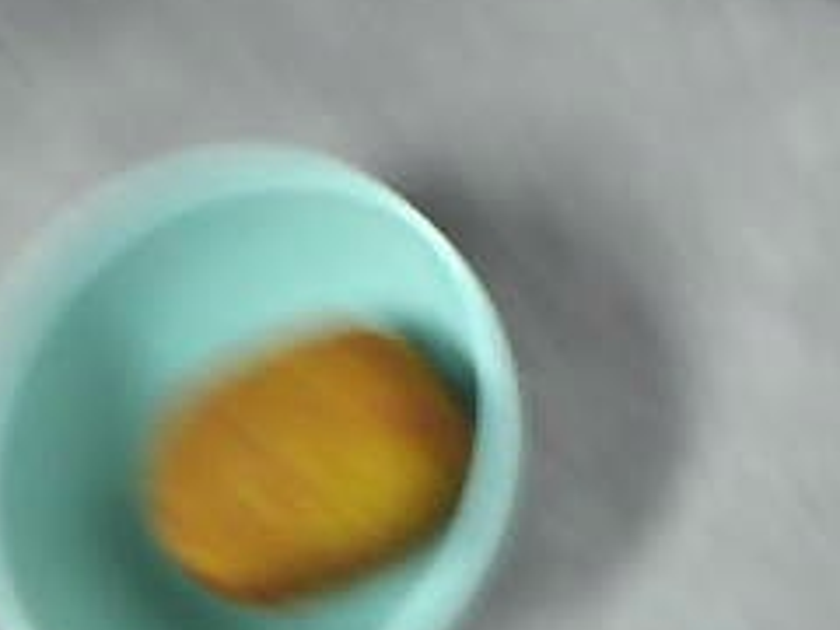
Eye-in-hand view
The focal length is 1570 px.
the golden oval fruit width estimate: 6.8 centimetres
Distance (the golden oval fruit seen at x=309, y=460, the bowl seen at x=43, y=435): 6.5 centimetres
the golden oval fruit depth estimate: 31.7 centimetres
camera range to the bowl: 34.4 centimetres
